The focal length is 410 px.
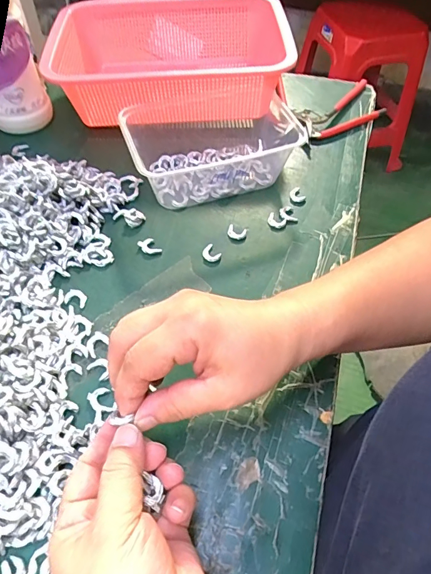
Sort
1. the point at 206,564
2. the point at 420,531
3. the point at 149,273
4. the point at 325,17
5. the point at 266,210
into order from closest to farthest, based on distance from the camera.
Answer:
the point at 420,531
the point at 206,564
the point at 149,273
the point at 266,210
the point at 325,17

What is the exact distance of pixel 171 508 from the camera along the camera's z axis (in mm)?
207

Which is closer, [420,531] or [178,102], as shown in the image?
[420,531]

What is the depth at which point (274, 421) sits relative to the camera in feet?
0.943

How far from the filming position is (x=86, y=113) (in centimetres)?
46.3

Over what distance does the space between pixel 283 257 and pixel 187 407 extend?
0.194m

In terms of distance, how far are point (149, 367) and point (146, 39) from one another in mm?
489

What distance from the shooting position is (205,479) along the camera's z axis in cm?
26.5

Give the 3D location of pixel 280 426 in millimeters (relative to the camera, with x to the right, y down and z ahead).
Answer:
(45, 97, 286)

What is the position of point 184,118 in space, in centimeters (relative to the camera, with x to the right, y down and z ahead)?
(-3.5, -19.2, 47.7)

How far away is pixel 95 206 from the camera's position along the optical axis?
0.399 m

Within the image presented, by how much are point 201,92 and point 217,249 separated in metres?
0.181

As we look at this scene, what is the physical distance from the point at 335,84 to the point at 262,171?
20.8 centimetres

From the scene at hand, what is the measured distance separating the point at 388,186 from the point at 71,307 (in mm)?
1497

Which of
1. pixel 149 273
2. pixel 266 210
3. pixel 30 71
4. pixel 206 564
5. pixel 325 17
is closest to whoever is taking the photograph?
pixel 206 564

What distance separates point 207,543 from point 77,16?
567mm

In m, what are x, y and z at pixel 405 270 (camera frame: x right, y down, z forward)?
(0.127, -0.011, 0.276)

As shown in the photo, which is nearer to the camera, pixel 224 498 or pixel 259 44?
pixel 224 498

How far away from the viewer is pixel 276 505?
256 millimetres

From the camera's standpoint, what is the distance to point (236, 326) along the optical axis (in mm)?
219

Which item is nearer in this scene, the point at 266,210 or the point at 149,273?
the point at 149,273

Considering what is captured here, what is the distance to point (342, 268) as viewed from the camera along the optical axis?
28.3 cm

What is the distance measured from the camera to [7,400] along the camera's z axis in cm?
26.4
